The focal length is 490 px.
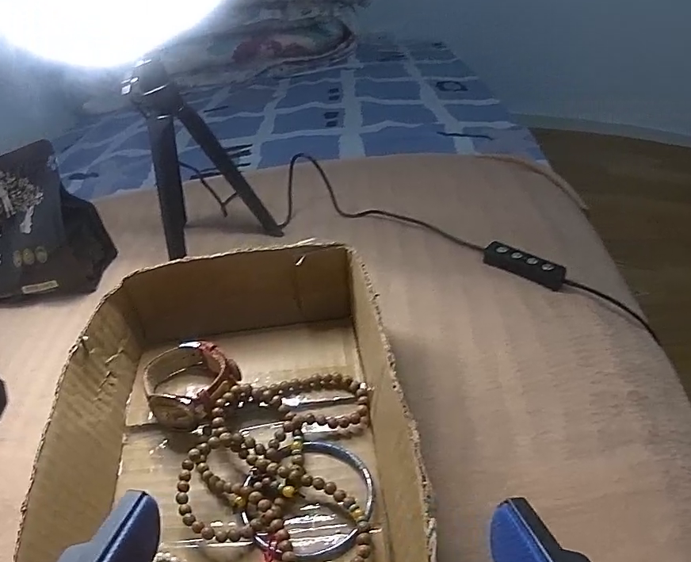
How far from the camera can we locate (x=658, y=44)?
4.492 feet

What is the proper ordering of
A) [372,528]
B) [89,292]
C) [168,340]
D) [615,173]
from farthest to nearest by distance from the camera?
[615,173] → [89,292] → [168,340] → [372,528]

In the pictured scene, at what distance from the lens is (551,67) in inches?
58.94

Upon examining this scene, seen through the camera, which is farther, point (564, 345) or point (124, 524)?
point (564, 345)

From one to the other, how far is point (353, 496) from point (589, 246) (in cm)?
33.3

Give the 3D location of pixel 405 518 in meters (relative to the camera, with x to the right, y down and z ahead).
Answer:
(0.027, 0.101, 0.191)

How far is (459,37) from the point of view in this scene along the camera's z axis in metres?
1.46

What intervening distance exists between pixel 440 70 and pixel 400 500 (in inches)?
42.34

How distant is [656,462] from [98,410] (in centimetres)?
34.2

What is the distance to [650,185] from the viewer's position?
4.191ft

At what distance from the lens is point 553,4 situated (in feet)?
4.46

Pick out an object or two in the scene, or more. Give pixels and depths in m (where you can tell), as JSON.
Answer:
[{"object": "watch", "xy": [190, 384]}, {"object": "shallow cardboard box", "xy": [71, 447], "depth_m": 0.224}, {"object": "silver-blue bangle", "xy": [355, 487]}, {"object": "black tripod", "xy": [174, 170], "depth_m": 0.386}, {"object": "black snack bag", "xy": [8, 233], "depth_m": 0.403}]

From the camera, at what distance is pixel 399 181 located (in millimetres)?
538

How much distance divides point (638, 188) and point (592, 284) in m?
1.16

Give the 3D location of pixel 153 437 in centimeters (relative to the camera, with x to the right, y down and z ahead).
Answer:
(-12.0, 9.4, 27.5)

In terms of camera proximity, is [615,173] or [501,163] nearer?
[501,163]

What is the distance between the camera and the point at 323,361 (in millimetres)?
313

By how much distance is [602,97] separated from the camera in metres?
1.54
